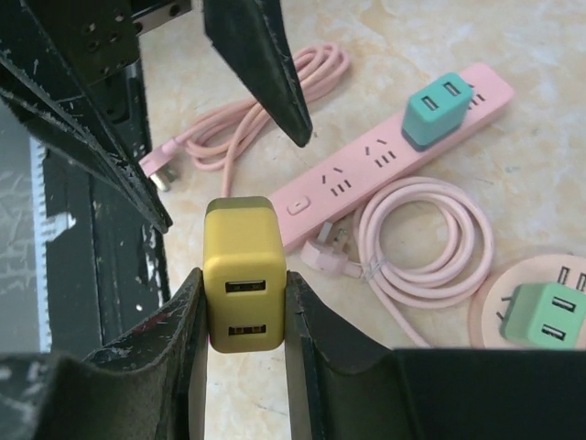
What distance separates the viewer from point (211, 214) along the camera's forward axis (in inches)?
5.49

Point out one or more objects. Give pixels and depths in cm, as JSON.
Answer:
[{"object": "pink strip", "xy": [389, 165], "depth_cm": 31.8}, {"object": "yellow plug", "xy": [244, 266], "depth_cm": 11.7}]

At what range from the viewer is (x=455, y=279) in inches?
12.73

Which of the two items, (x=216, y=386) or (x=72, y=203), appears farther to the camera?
(x=72, y=203)

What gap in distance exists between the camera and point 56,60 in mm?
112

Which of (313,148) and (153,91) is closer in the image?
(313,148)

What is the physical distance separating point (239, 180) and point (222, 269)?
25.9 centimetres

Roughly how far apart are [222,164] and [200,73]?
106 millimetres

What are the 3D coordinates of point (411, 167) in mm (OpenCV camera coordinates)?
(94, -42, 324)

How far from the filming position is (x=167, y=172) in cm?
37.2

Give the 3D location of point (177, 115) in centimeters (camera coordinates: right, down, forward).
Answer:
(-11.7, -10.6, 39.3)

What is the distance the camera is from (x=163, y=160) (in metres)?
0.36

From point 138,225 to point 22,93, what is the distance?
24.4 centimetres

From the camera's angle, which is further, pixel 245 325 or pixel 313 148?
pixel 313 148

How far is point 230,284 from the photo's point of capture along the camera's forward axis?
123 millimetres

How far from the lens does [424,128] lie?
28.6cm

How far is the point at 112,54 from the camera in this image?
0.539 ft

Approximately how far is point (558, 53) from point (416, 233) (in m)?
0.20
